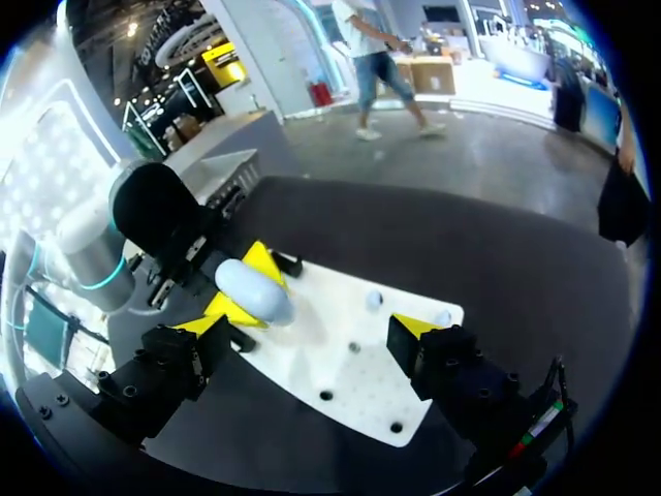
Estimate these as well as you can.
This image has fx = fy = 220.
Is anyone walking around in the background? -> Yes, someone is walking across the floor.
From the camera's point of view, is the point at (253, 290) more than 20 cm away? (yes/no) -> No
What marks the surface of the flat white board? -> It has several round holes or dots spread across it.
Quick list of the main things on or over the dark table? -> White board with holes, pale rounded object, black and yellow grippers
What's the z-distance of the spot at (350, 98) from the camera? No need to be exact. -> ~272 cm
